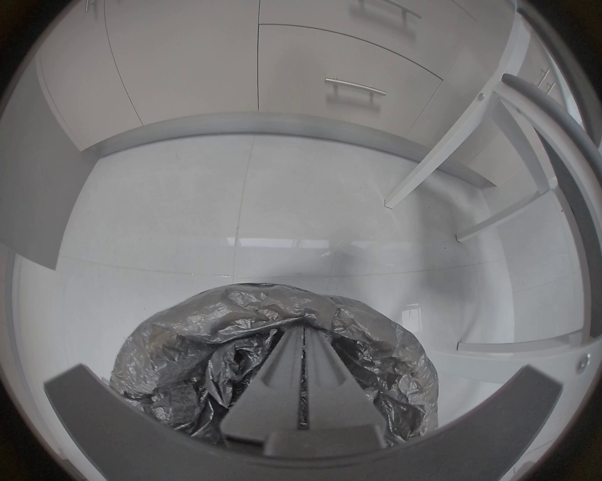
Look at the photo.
i need the depth for the point at (x=416, y=233)
(in cm) Roughly 42.0 cm from the viewpoint.
So how far away from us is the point at (x=166, y=246) in this picture, in cm? Looks like 31.1 cm.
Determine whether the point at (x=363, y=150) or the point at (x=265, y=182) is closer to the camera. The point at (x=265, y=182), it seems.
The point at (x=445, y=270) — depth, in cm? Its depth is about 39.1 cm.
is the point at (x=411, y=228) closer than 90 cm to the camera
(yes/no) Yes.
Under 20 cm from the camera, the point at (x=318, y=171)? (yes/no) No.
